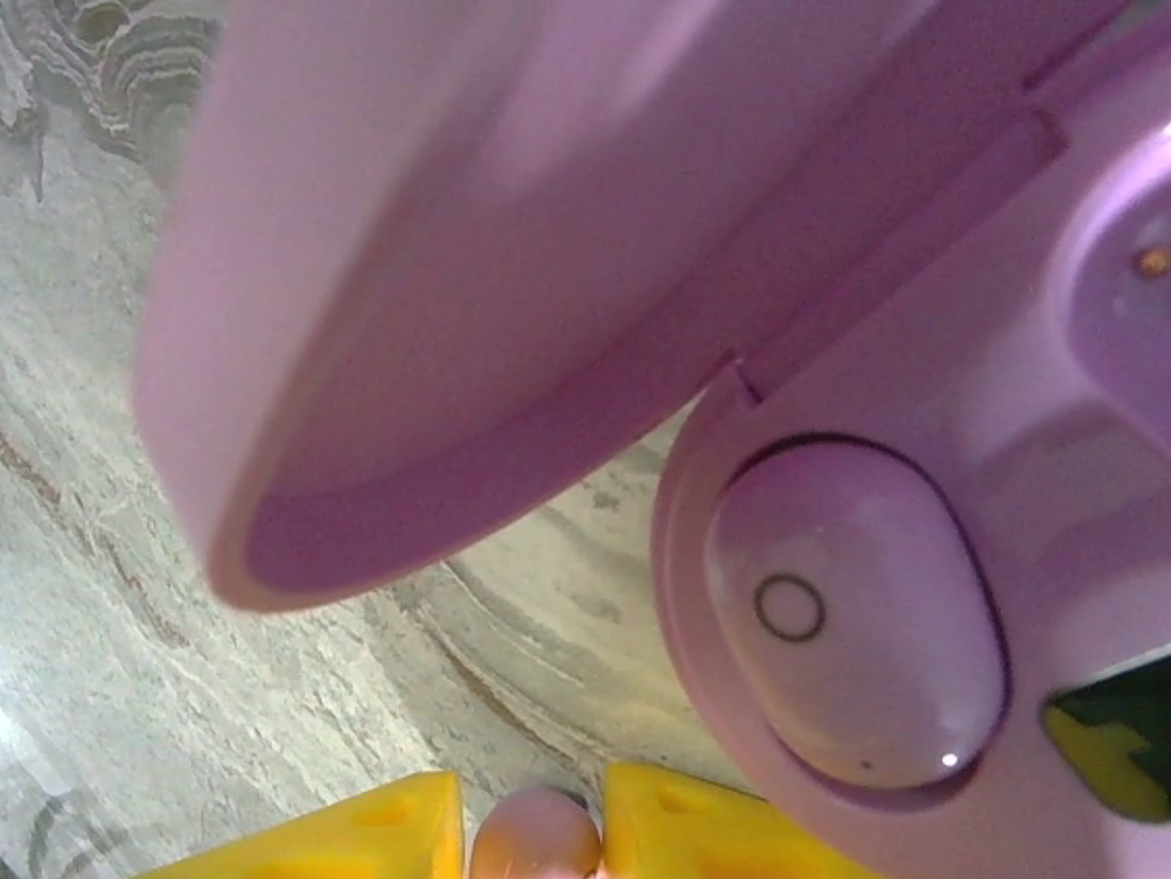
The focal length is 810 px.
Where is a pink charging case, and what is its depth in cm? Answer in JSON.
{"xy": [983, 722], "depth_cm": 4.6}
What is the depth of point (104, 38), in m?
0.123
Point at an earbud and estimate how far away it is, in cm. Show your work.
Position in the image: (843, 580)
Edges: (782, 451), (932, 782)
Size in pixels = √((932 - 782)² + (782 - 451)²) = 363 px
Real size ≈ 2.1 cm
Depth = focal length × real size / size in pixels = 810 × 2.1 / 363 = 4.7 cm
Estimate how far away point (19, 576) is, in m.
0.219
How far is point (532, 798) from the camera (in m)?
0.095
